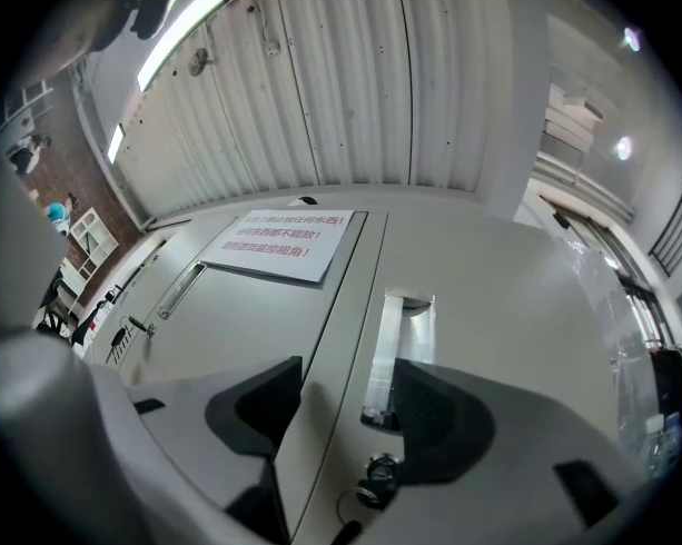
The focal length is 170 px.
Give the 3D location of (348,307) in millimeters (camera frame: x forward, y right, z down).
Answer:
(145, 7, 31)

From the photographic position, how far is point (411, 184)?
1.13 meters

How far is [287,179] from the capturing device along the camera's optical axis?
4.528 ft

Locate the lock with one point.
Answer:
(377, 479)

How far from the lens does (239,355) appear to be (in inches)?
4.86

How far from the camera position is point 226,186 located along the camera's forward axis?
5.175 feet

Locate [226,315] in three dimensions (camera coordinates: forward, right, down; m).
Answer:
(0.153, -0.120, 0.044)

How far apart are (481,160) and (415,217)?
1.23 m

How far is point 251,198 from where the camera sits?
1.47 meters

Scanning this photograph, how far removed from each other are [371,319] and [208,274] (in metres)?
0.23

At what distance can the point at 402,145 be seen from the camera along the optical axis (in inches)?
37.25

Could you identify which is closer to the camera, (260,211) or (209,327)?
(209,327)

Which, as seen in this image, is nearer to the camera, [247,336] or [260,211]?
[247,336]

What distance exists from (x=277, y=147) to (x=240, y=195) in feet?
2.52

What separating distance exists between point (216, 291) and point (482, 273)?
30.1 centimetres

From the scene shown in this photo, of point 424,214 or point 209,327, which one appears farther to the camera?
point 424,214

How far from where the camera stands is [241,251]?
22.0 cm

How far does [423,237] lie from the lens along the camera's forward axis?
19.2 cm
